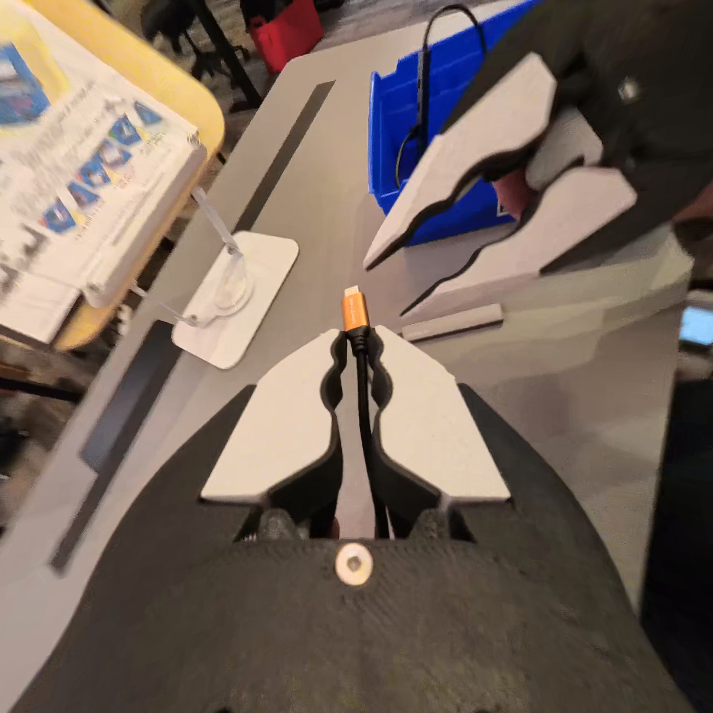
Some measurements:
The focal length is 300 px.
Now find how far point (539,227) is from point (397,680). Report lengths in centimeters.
14.7 centimeters

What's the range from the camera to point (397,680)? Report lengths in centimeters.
3.8 centimeters

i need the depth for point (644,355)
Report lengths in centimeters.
25.5 centimeters

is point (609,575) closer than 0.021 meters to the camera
No

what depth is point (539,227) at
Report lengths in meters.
0.125 meters

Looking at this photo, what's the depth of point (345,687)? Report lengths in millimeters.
38 millimeters

